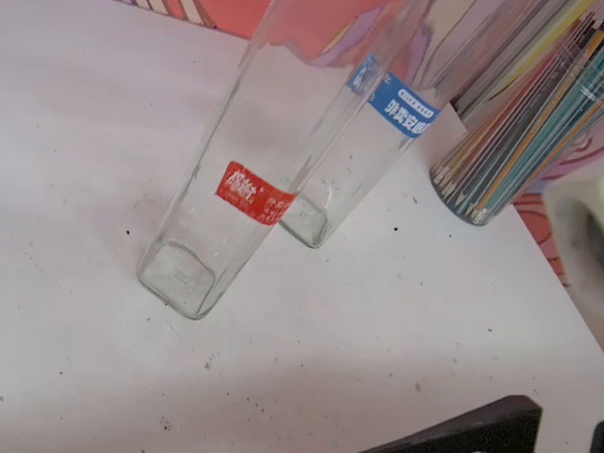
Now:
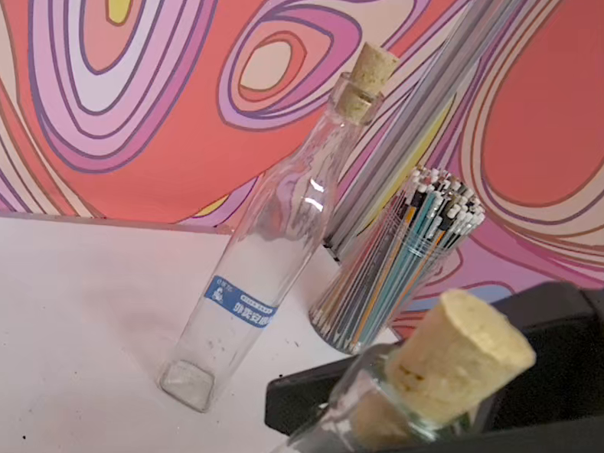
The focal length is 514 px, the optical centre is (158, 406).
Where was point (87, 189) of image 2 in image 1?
out of view
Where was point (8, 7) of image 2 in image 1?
out of view
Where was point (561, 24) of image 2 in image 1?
out of view
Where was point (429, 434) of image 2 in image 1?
moved
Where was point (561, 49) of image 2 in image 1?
out of view
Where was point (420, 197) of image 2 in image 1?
out of view
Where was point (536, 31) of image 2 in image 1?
out of view
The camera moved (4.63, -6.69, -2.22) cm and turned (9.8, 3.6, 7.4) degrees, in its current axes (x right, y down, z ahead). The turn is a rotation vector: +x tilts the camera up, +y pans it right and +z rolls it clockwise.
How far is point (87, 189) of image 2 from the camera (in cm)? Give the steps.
Match in image 1: out of view, so can't triangulate
Estimated depth ≈ 59.1 cm
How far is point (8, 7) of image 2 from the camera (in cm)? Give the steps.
Match in image 1: out of view, so can't triangulate
Estimated depth ≈ 43.5 cm
